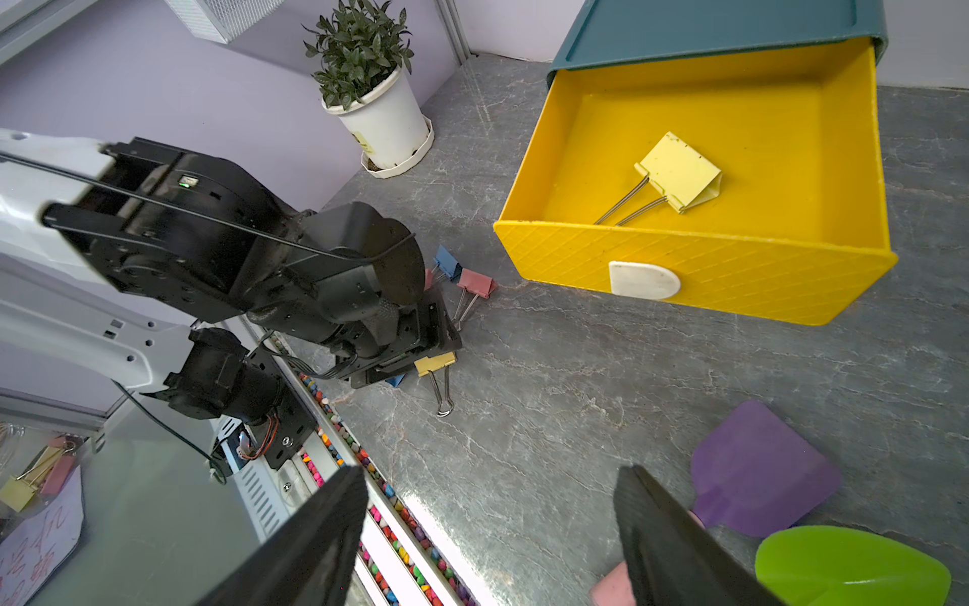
What two moves in the plane at right angles to the fingers would put the TCP in line with the green shovel at (850, 566)?
[A] 24.7 cm to the left / 17.1 cm down
[B] 24.7 cm to the left / 17.1 cm up
[C] 24.7 cm to the right / 17.1 cm up
[D] 24.7 cm to the right / 17.1 cm down
D
Find the left/right offset of the purple shovel at (760, 467) relative to the tips of the gripper.
[A] 21.6 cm to the left
[B] 21.6 cm to the right
B
What's the forward offset of the green shovel at (850, 566) from the fingertips along the tool axis?
[A] 6.9 cm
[B] 10.9 cm
A
